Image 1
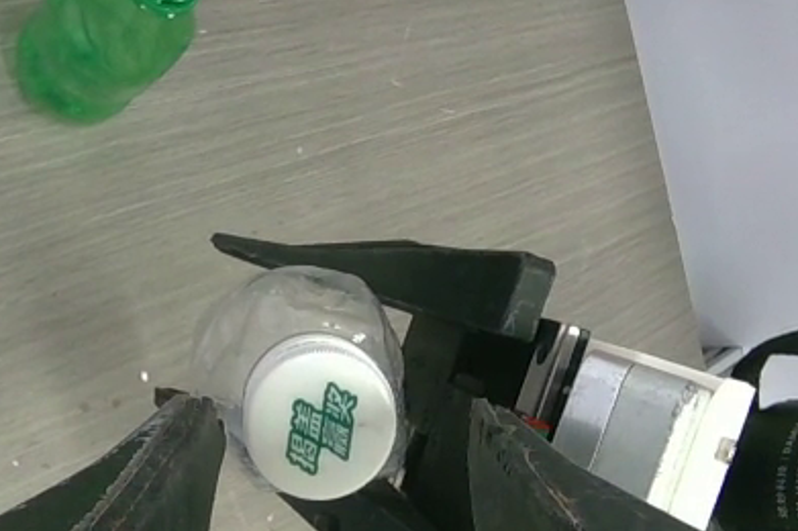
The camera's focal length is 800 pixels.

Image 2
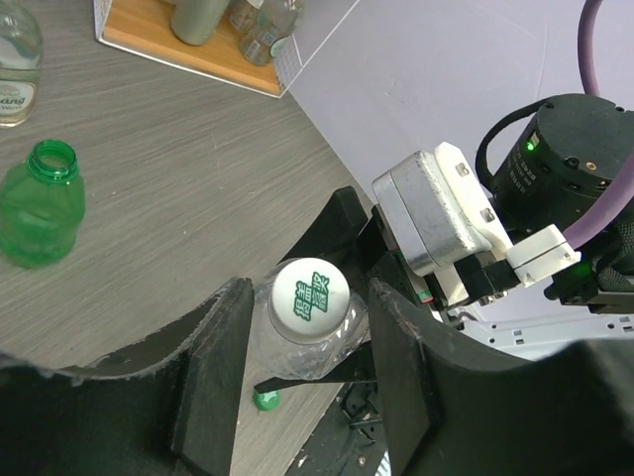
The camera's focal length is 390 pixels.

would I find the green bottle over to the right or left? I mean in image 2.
left

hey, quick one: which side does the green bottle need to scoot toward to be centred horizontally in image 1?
right

